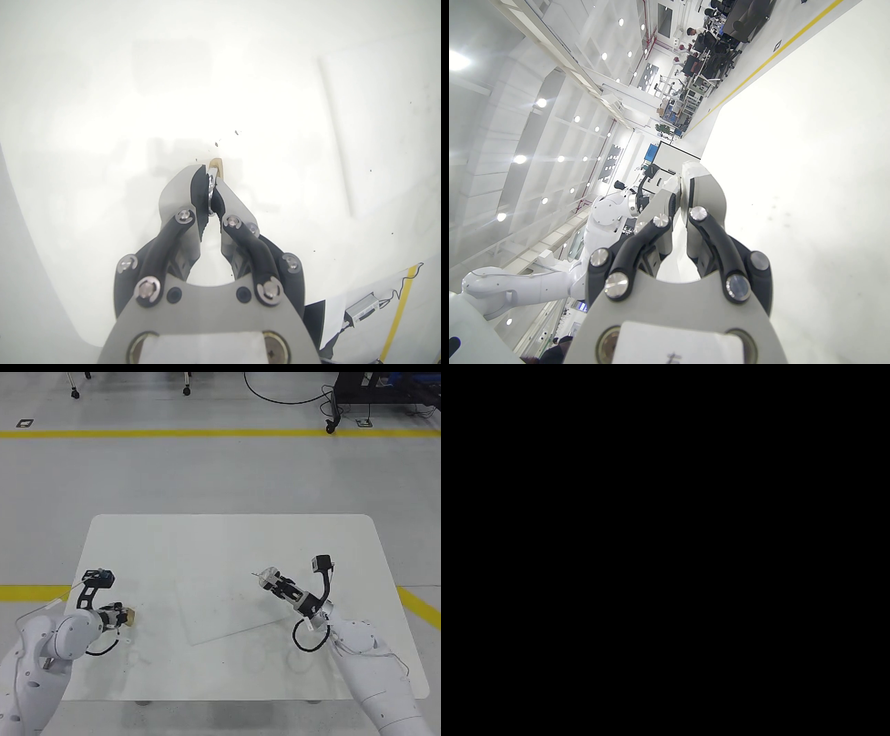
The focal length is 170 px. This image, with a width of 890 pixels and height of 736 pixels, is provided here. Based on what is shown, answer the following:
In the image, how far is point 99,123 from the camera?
0.451 ft

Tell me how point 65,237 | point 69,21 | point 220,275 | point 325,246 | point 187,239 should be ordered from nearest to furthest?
1. point 187,239
2. point 69,21
3. point 65,237
4. point 220,275
5. point 325,246

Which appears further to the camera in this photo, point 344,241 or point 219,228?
point 344,241

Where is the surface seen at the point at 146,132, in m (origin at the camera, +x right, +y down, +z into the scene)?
(-0.068, -0.045, 0.147)

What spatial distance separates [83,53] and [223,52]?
0.392ft

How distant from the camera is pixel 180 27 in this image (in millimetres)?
133

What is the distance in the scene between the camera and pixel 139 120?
0.471 ft

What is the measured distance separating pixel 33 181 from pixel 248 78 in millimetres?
223

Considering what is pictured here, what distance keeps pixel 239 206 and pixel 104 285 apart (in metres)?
0.182

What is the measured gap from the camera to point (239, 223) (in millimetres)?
91

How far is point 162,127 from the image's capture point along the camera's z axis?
14.9 centimetres

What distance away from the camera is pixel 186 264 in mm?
90

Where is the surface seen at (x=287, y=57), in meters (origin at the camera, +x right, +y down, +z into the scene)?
(0.065, -0.120, 0.155)

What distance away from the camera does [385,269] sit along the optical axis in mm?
258

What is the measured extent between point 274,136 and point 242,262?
0.436ft

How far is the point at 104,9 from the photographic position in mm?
118

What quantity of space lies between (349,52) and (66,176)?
12.19 inches

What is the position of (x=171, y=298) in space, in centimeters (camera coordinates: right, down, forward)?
(-1.8, 4.4, 5.9)

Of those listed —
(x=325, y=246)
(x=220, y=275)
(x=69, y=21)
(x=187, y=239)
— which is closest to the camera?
(x=187, y=239)

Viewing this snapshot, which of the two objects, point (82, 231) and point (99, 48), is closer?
point (99, 48)

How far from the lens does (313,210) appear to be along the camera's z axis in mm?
201

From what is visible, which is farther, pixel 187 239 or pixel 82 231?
pixel 82 231

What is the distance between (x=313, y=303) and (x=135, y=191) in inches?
11.68
